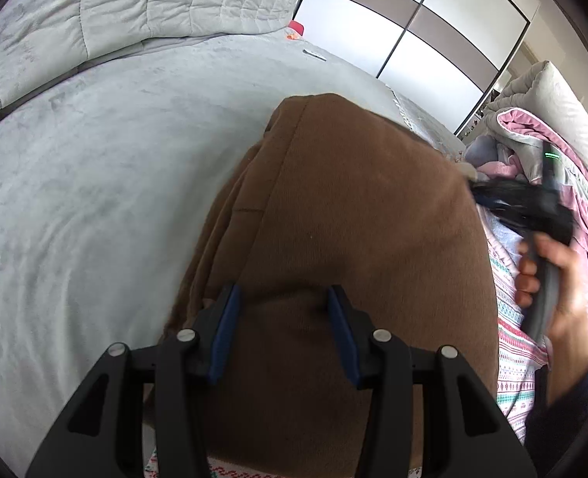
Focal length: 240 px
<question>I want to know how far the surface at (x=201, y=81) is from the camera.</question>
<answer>298 mm</answer>
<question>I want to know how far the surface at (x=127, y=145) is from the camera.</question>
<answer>184 mm</answer>
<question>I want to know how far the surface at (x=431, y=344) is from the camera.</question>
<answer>130 mm</answer>
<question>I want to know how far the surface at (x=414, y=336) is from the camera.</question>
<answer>129 mm</answer>
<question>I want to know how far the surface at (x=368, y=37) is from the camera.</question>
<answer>1276 mm</answer>
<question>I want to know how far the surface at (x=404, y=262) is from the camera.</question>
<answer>145 mm</answer>
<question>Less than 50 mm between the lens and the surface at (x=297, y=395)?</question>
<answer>nope</answer>
